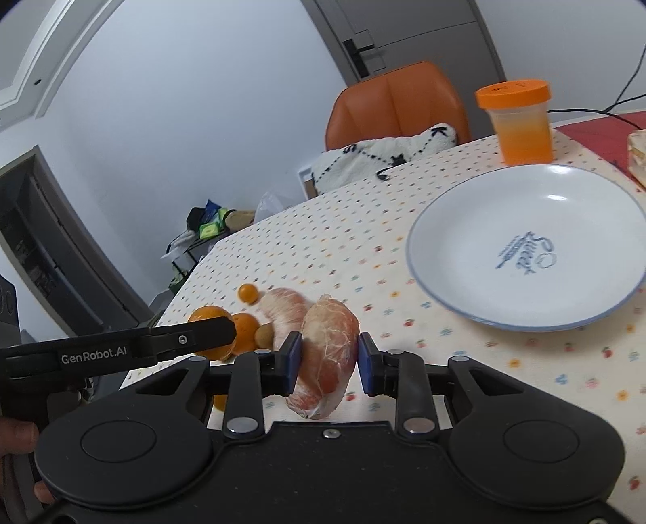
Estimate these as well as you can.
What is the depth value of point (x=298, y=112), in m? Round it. 1.57 m
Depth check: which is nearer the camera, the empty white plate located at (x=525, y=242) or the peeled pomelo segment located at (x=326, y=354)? the peeled pomelo segment
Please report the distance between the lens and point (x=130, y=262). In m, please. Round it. 2.40 m
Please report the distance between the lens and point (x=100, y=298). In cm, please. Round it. 245 cm
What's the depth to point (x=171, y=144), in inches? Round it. 68 in
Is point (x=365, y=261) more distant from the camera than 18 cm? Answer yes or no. yes
